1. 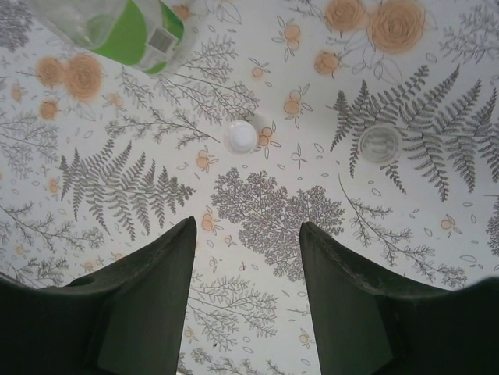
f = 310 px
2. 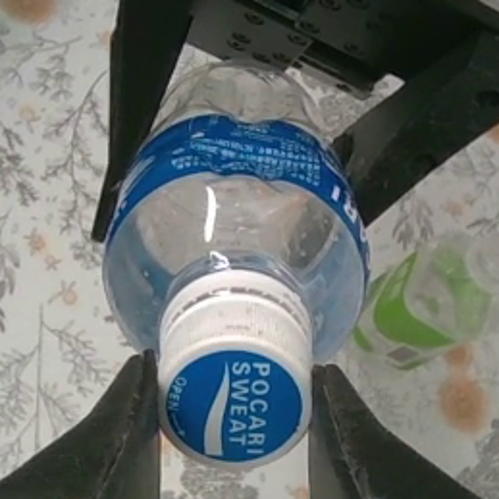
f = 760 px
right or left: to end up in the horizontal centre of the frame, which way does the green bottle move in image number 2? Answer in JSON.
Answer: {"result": "left"}
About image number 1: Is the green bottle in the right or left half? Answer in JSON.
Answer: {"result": "left"}
